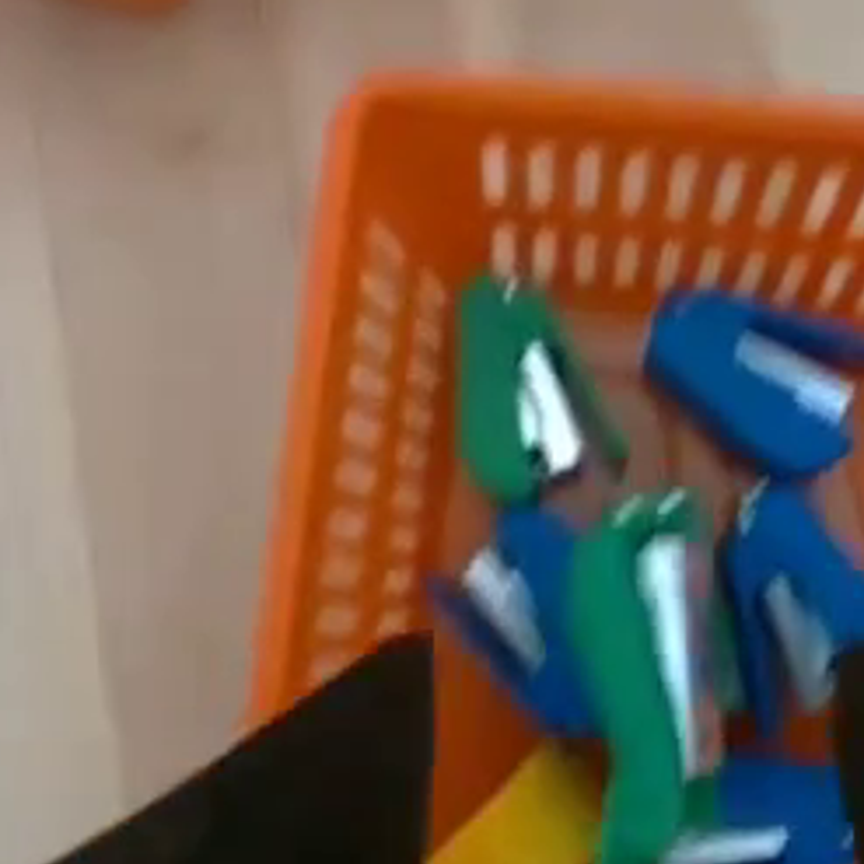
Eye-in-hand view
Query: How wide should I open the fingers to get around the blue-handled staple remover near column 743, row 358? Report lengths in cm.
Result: 3.4 cm
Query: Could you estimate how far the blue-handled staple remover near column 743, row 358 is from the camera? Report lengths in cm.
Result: 18.6 cm
